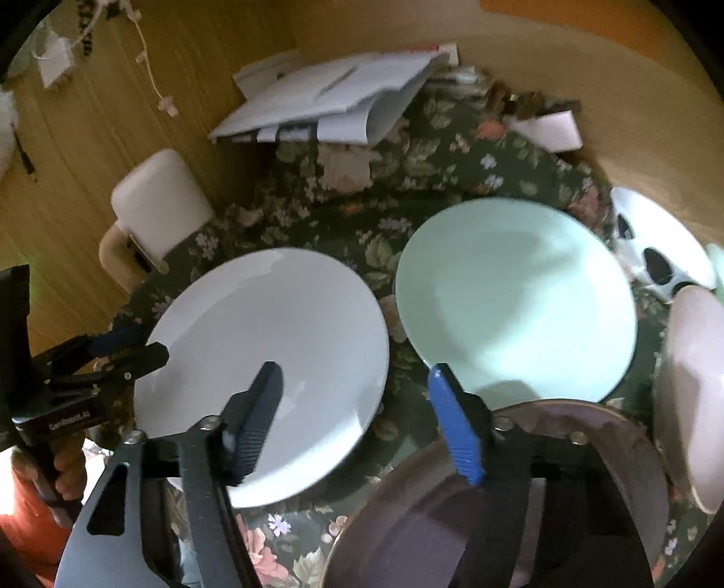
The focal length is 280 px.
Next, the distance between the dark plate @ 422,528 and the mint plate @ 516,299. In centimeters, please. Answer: 15.7 cm.
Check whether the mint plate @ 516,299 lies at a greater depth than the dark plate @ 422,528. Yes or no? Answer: Yes.
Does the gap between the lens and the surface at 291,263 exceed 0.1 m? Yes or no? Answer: Yes.
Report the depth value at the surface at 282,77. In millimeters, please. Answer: 262 mm.
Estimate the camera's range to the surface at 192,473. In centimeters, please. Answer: 5.1 cm.
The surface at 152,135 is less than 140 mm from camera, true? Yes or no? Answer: No.
